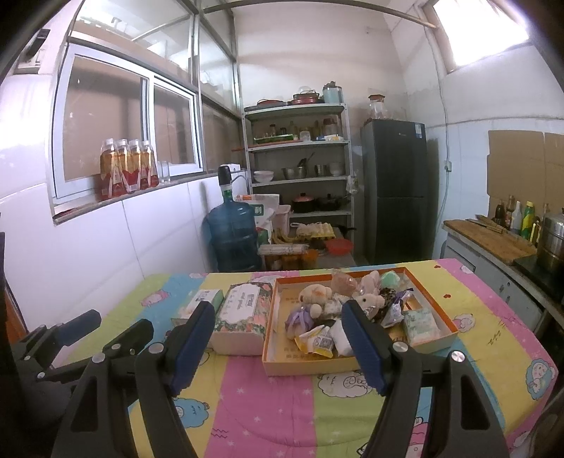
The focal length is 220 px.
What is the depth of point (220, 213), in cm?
108.7
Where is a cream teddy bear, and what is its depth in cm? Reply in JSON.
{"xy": [316, 294], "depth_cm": 33.7}
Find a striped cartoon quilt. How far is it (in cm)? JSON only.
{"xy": [268, 416], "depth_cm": 20.1}
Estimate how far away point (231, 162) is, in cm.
200.0
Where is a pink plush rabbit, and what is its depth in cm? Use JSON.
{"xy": [370, 299], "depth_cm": 29.8}
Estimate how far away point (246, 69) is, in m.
1.847
